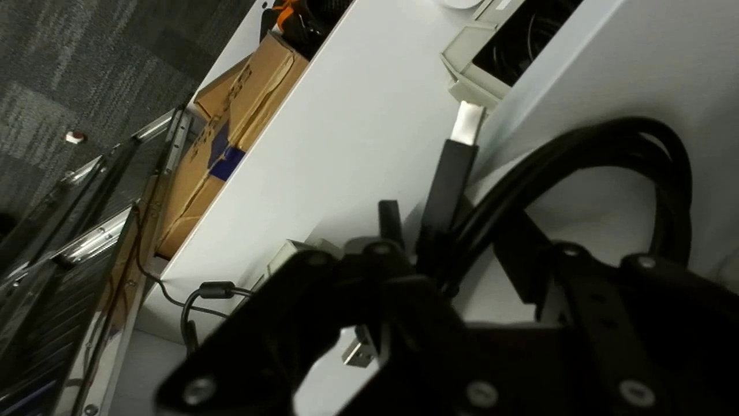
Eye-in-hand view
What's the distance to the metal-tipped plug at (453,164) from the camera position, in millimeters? 143 mm
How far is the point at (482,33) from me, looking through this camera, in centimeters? 44.2 cm
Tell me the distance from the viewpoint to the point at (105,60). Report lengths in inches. 52.0 in
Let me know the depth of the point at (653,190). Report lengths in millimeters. 184 mm
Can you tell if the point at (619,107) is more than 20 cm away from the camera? no
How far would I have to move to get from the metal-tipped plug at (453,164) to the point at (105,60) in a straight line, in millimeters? 1523 mm
